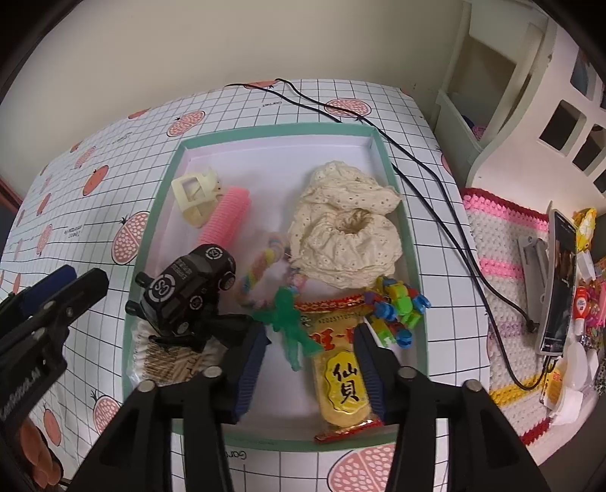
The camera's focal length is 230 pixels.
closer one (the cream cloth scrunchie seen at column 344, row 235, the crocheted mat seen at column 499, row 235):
The cream cloth scrunchie.
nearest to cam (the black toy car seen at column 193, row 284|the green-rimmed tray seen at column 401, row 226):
The black toy car.
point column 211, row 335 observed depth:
0.142 meters.
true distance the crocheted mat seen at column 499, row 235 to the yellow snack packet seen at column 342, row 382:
0.252 meters.
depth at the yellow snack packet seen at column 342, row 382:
0.133 meters.
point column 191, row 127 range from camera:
0.286 meters.
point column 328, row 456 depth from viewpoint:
0.136 meters.
